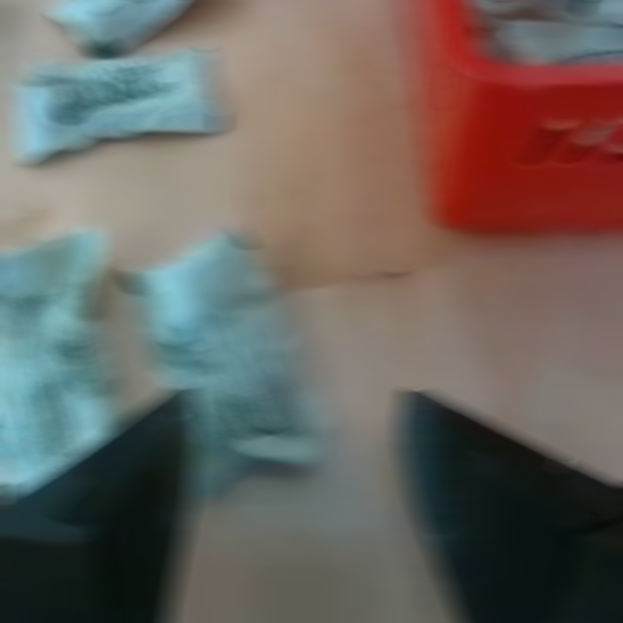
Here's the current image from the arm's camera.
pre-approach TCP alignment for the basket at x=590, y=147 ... 5 cm right / 5 cm up
